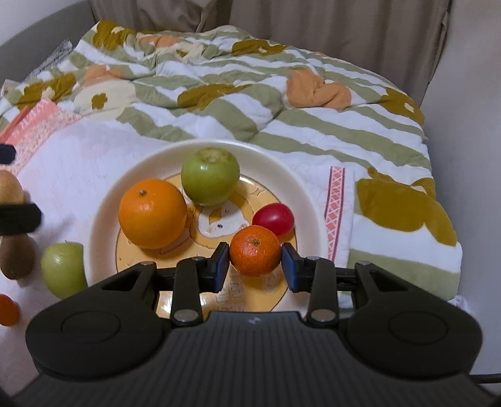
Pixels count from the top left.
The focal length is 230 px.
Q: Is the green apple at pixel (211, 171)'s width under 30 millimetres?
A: no
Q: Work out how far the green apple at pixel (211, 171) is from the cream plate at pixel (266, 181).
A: 63 millimetres
